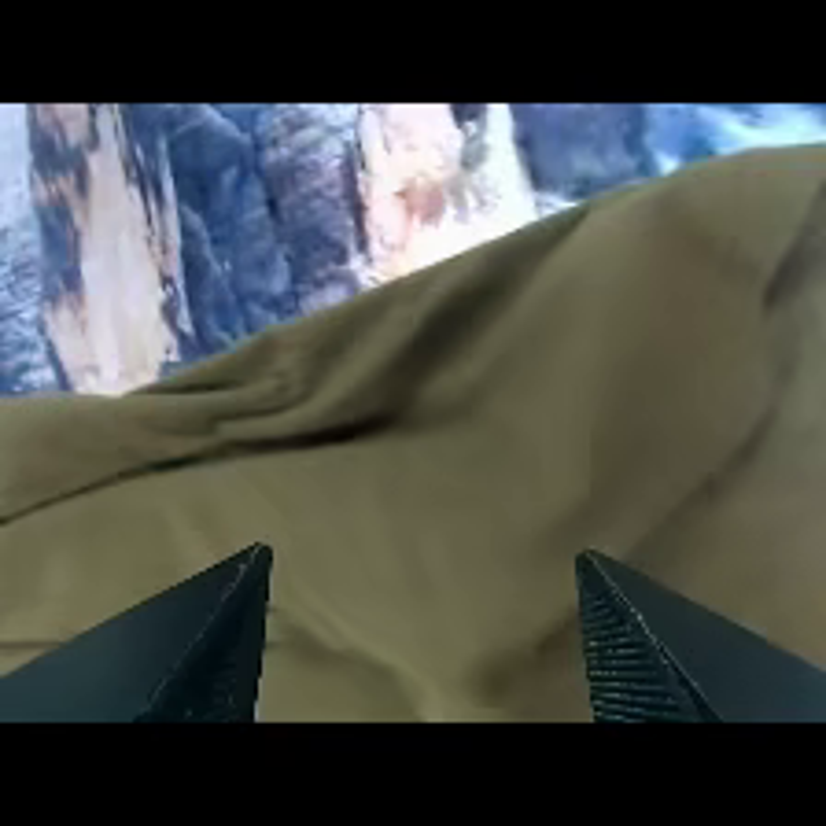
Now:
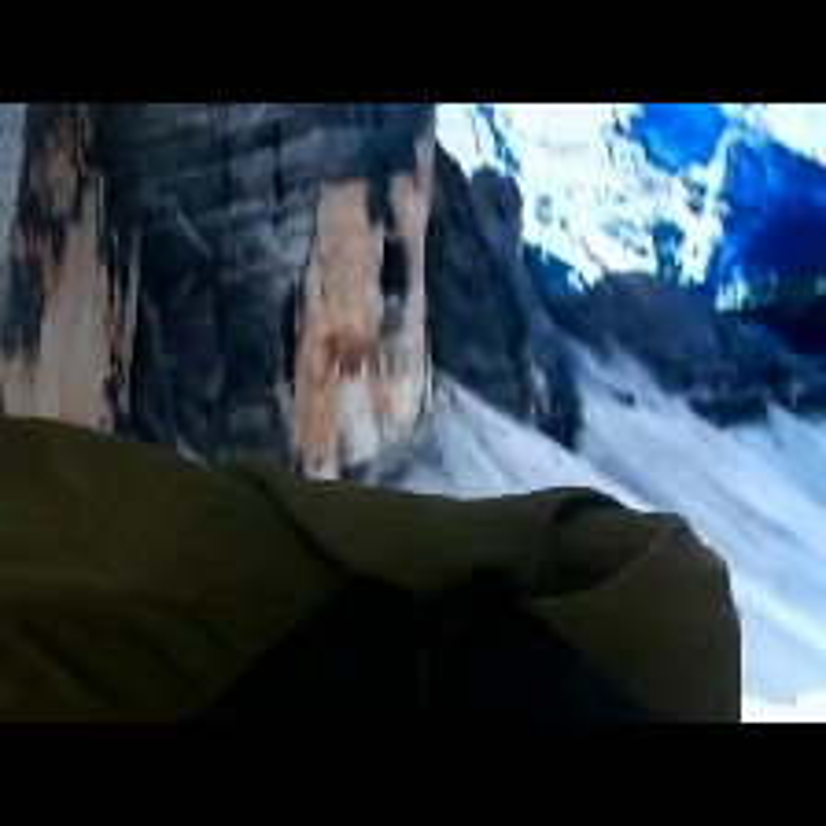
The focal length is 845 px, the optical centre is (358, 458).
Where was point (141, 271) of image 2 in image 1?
[175, 179]
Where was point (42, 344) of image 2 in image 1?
[86, 286]
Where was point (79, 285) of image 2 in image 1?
[110, 212]
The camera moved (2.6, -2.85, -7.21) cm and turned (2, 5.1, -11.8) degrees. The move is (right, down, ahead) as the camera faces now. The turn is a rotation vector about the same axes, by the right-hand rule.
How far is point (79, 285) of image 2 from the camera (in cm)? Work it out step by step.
In image 1: (110, 212)
Lens distortion: small
Without the rotation = (110, 212) rotated by (-2, -5.1, 11.8) degrees = (84, 183)
Shift in y = 183 - 285 = -102 px
Pixels from centre = 183 - 458 = -275 px
Depth = (focal length * move down - pixels from centre * move ahead) / shift = (845 * (-2.85) - (-275) * (-7.21)) / (-102) = (-2408.25 - 1982.75) / (-102) = -4391 / (-102) = 43.0 cm
